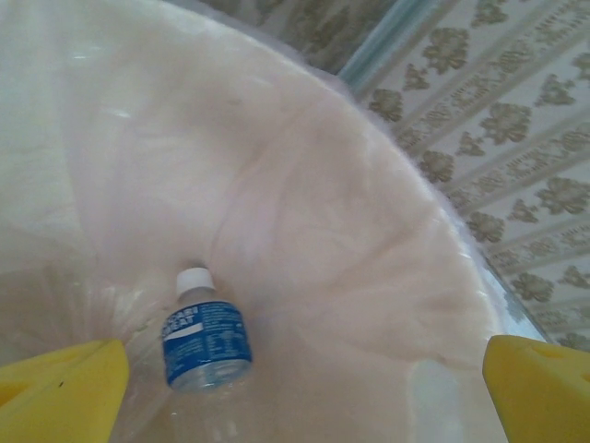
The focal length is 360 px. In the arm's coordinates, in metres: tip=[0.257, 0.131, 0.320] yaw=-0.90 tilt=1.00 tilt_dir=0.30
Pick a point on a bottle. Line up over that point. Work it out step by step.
Bottle: pixel (207, 354)
Going straight down, the gripper lands at: (154, 384)
Offset right in the image ≈ 0.019 m
Offset up in the image ≈ 0.016 m
Image right, in the arm's axes = (cos(yaw), sin(yaw)) = (cos(-0.90), sin(-0.90)) = (0.622, -0.783)
Image up, in the arm's axes = (-sin(yaw), cos(yaw)) = (0.783, 0.622)
Move = offset right × image right + offset up × image up = 0.019 × (0.622, -0.783) + 0.016 × (0.783, 0.622) = (0.024, -0.005) m
Target = tip + move = (0.257, 0.131) + (0.024, -0.005) = (0.281, 0.126) m
Length of the move = √(0.024² + (-0.005)²) = 0.025 m
Lined up before moving (within 0.02 m)? 0.025 ≥ 0.02, so no
